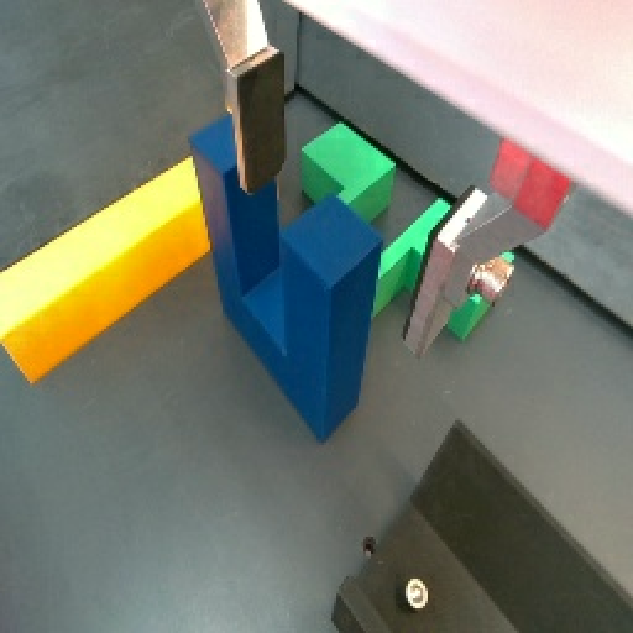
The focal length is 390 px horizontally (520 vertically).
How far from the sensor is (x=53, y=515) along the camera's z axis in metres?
0.20

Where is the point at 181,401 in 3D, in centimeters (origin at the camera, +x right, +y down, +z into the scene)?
(-7.6, 3.7, 23.1)

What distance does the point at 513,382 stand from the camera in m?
0.24

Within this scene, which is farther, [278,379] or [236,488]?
[278,379]

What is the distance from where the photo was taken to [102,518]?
0.652 feet

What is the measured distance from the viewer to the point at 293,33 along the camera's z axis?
0.38 metres

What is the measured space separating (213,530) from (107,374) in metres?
0.10

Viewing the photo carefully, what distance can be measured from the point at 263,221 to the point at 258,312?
39mm

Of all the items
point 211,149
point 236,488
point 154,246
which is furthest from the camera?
point 154,246

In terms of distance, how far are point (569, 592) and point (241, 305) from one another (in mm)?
188

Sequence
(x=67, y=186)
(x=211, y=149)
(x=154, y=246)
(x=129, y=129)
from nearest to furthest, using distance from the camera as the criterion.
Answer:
(x=211, y=149) → (x=154, y=246) → (x=67, y=186) → (x=129, y=129)

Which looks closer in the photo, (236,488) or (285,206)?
(236,488)

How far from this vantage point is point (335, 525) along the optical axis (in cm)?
19.8

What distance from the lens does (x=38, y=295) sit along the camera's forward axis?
221 mm

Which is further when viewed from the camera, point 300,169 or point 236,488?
point 300,169

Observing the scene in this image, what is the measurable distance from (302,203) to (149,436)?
178 mm

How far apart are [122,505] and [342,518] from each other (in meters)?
0.12

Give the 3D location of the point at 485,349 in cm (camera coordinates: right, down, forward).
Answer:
(11.5, 1.5, 25.1)

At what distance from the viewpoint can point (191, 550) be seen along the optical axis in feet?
0.63

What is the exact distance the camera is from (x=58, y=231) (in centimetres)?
28.8

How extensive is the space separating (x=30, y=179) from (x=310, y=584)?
280mm

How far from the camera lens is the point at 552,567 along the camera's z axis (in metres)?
0.16

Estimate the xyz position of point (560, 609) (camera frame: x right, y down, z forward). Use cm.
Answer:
(10.6, 9.2, 16.2)
